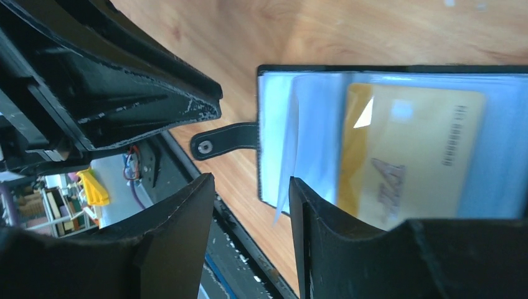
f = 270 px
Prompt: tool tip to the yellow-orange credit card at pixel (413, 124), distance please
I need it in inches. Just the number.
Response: 3.3

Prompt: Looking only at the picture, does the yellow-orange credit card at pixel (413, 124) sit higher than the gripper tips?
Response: yes

